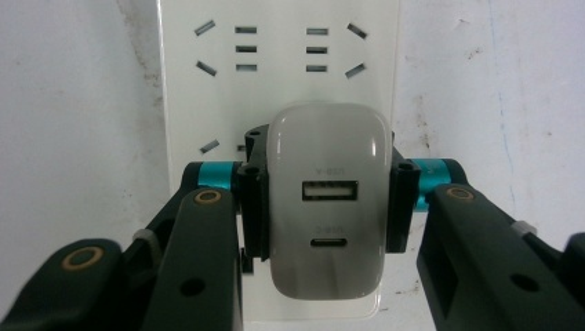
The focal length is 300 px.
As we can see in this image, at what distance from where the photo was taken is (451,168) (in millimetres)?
74

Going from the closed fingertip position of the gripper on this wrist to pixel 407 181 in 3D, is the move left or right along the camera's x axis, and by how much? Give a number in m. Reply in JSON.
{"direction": "right", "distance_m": 0.016}

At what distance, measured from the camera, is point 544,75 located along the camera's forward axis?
14.1 cm

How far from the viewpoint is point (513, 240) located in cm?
5.0

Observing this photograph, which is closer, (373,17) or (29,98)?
(373,17)

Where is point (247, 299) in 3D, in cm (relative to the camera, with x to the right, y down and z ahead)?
(-1.9, 5.7, 12.7)

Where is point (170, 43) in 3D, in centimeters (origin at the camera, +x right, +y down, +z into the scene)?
(-4.3, -4.3, 10.5)

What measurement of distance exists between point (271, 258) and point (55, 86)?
0.443 feet

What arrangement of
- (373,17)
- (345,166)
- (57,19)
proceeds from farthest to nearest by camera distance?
1. (57,19)
2. (373,17)
3. (345,166)

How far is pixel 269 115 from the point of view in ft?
0.366

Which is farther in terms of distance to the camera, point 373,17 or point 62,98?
point 62,98

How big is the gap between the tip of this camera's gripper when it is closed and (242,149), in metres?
0.030

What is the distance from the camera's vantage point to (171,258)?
4.6 cm

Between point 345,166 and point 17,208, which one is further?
point 17,208

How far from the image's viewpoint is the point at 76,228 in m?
0.149

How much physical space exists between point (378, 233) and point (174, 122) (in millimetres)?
84

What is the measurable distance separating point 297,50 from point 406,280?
13.1 centimetres

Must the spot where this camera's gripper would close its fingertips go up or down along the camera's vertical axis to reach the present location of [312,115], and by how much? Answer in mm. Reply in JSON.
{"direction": "up", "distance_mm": 16}

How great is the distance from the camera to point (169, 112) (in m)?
0.110

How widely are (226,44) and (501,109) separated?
0.428 feet

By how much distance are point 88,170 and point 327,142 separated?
0.134 meters

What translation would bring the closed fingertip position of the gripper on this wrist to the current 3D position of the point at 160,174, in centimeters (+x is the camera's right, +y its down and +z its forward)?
(-7.2, -0.2, 3.2)

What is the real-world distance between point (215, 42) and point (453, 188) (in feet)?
0.291

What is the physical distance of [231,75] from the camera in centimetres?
10.8

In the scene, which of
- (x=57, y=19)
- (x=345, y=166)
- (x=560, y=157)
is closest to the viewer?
(x=345, y=166)

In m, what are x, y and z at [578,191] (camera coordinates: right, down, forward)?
(0.147, 0.013, 0.153)

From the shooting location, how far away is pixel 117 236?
15.1 centimetres
